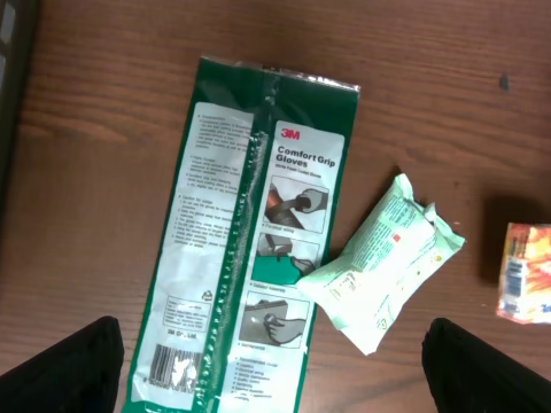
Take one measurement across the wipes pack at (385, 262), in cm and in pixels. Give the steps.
True size ~ 12.2 cm
Edge pixels: (332, 320), (434, 211)
Size in the image = sqrt((434 - 332)**2 + (320 - 211)**2) = 149 px
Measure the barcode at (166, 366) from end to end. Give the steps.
True size ~ 3.5 cm
Edge pixels: (151, 363), (196, 374)
Size in the image = sqrt((196 - 151)**2 + (374 - 363)**2) = 46 px
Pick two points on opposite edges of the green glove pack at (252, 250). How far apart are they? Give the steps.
True size ~ 12.6 cm
Edge pixels: (163, 233), (320, 263)
Size in the image = sqrt((320 - 163)**2 + (263 - 233)**2) = 160 px
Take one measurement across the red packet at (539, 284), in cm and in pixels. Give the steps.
True size ~ 7.3 cm
Edge pixels: (534, 323), (549, 226)
Size in the image = sqrt((549 - 534)**2 + (323 - 226)**2) = 98 px
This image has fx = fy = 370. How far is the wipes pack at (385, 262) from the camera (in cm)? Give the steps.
Depth = focal length * true size / size in the image = 370 * 12.2 / 149 = 30.3 cm
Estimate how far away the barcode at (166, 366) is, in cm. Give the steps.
Depth = focal length * true size / size in the image = 370 * 3.5 / 46 = 28.2 cm
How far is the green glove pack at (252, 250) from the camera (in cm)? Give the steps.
Depth = focal length * true size / size in the image = 370 * 12.6 / 160 = 29.1 cm
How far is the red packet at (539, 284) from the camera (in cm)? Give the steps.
Depth = focal length * true size / size in the image = 370 * 7.3 / 98 = 27.6 cm
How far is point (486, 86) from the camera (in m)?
0.339
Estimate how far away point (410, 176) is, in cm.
32.5
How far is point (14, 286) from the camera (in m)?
0.286
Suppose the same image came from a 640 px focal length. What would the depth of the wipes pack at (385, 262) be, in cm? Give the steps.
Depth = focal length * true size / size in the image = 640 * 12.2 / 149 = 52.4 cm
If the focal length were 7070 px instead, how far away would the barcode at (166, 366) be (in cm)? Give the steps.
Depth = focal length * true size / size in the image = 7070 * 3.5 / 46 = 537.9 cm
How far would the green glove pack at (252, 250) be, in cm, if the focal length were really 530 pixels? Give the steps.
Depth = focal length * true size / size in the image = 530 * 12.6 / 160 = 41.7 cm
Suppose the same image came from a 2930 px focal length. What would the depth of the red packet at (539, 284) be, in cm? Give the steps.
Depth = focal length * true size / size in the image = 2930 * 7.3 / 98 = 218.3 cm
